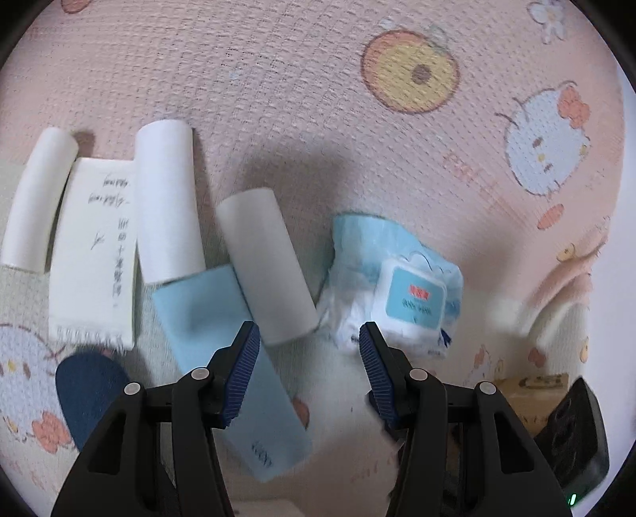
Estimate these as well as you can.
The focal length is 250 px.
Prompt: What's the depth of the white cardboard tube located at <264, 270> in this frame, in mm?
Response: Looking through the camera, the white cardboard tube located at <264, 270> is about 136 mm away.

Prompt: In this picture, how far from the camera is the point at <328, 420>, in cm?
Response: The distance from the camera to the point at <328, 420> is 19 cm.

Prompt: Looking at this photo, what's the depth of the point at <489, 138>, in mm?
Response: From the viewpoint of this photo, the point at <489, 138> is 144 mm away.

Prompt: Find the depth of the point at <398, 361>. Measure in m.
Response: The camera sees the point at <398, 361> at a depth of 0.08 m.

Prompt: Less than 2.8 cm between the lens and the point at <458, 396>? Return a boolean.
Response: false

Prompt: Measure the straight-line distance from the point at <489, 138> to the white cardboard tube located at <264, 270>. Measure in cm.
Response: The distance from the point at <489, 138> to the white cardboard tube located at <264, 270> is 20 cm.

